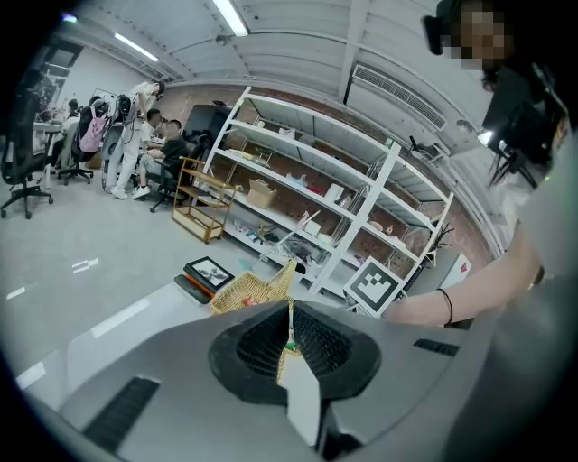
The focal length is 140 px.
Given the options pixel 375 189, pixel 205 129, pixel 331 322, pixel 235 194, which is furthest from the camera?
pixel 205 129

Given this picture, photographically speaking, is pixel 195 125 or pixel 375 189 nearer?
pixel 375 189

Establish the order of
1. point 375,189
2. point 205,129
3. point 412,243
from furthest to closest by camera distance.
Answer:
1. point 412,243
2. point 205,129
3. point 375,189

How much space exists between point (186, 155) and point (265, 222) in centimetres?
144.1

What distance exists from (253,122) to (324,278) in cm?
264.2

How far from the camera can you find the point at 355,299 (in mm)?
168

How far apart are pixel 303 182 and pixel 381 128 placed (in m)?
1.515

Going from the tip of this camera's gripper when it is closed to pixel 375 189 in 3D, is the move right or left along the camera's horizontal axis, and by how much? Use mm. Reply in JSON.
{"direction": "right", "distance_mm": 855}

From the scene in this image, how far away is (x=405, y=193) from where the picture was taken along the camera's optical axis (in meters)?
1.692

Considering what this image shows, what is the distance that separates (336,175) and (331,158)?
0.450 m

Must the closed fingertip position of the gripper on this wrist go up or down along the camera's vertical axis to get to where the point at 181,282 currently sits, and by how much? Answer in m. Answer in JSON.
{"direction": "down", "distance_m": 0.119}

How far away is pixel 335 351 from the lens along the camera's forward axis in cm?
6.0

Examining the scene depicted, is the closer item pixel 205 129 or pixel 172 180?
pixel 172 180

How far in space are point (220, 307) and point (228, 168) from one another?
2373 millimetres

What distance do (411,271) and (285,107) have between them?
2485 mm

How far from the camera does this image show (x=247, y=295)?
0.315 metres

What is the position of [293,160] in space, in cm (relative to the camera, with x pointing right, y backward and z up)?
(4.4, -189.9, 110.4)

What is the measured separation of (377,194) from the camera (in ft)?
4.080

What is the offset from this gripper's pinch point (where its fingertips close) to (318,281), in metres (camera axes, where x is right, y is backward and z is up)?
(0.306, -1.395, -0.494)

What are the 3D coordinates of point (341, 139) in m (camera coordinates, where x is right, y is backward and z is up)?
(0.641, -1.466, 1.194)

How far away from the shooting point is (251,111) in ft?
6.099

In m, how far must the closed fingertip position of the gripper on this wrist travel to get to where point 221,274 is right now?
0.455

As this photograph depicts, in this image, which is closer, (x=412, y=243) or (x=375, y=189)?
(x=375, y=189)

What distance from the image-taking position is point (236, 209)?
7.106ft

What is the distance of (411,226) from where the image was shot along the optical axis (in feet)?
5.583

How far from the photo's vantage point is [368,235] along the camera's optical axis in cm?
193.6

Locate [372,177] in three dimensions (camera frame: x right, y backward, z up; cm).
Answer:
(114.4, -167.3, 79.3)
